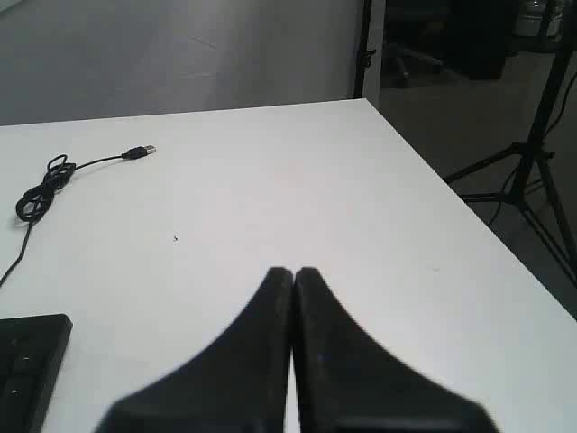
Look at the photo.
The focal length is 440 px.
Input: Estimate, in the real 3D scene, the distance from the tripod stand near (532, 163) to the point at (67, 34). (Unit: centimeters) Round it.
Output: 124
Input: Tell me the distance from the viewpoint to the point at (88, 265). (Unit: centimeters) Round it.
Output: 39
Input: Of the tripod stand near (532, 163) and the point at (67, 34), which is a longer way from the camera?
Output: tripod stand near (532, 163)
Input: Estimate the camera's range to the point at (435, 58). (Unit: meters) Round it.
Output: 3.38
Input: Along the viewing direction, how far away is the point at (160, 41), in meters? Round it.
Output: 1.01
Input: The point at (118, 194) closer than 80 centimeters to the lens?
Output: Yep
